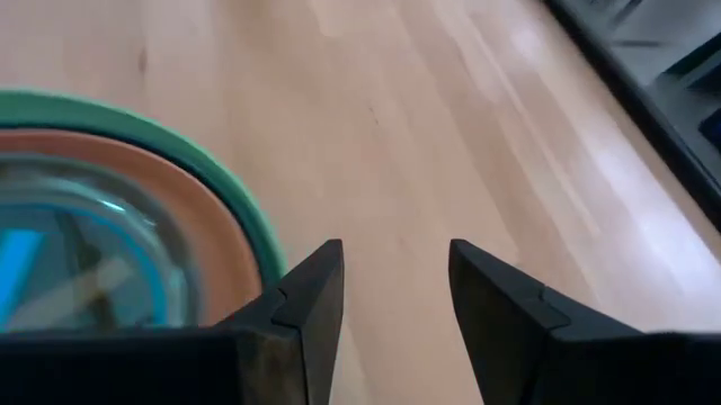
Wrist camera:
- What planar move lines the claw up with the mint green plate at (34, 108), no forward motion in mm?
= 166 to the left, 38 up
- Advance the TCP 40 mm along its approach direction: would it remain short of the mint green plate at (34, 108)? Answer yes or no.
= Yes
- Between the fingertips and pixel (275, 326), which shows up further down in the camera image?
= Pixel (275, 326)
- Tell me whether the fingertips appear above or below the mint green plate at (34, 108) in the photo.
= Below
